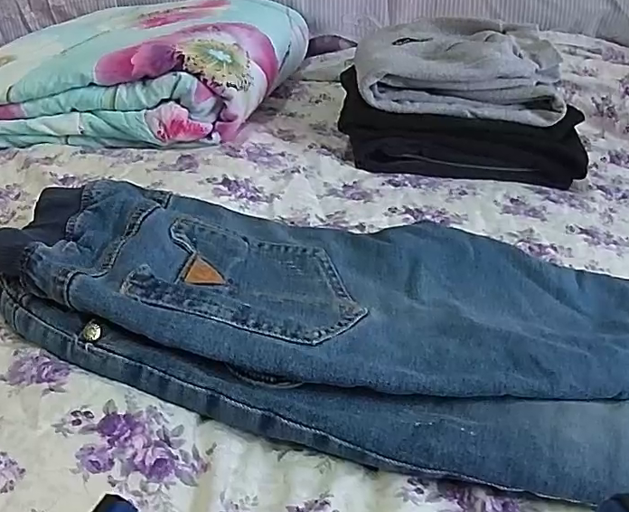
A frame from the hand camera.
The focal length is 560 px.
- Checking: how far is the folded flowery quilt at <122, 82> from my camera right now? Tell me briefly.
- Close to 55.6 centimeters.
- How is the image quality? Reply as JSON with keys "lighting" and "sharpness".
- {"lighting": "fairly even", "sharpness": "slightly soft"}
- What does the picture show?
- Folded jeans, a stack of grey and black clothes and a folded flowery quilt lie on a cloth printed with purple flowers.
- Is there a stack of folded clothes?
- Yes, near the back right.
